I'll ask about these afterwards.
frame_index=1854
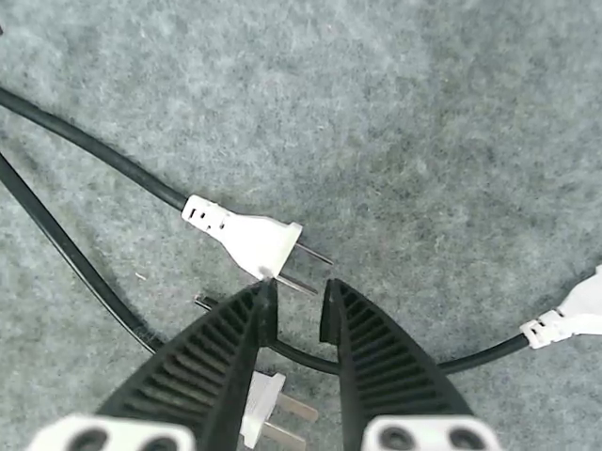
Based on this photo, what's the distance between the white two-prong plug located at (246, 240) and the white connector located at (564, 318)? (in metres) about 0.115 meters
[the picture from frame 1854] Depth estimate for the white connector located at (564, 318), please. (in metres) about 0.151 meters
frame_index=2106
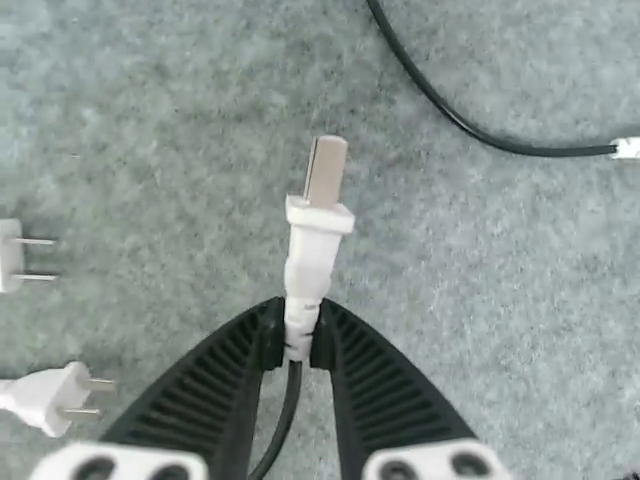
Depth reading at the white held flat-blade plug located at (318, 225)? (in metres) about 0.111 meters
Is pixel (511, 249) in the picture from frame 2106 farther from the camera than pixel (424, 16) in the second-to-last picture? yes
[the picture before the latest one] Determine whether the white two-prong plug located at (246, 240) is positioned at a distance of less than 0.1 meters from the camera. no
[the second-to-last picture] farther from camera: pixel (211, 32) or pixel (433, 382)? pixel (211, 32)
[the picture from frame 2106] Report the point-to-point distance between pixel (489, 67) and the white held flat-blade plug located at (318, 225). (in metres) about 0.104 meters
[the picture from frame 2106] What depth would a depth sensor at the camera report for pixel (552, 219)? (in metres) about 0.180 meters
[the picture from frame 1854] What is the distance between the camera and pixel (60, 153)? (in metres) about 0.150 meters
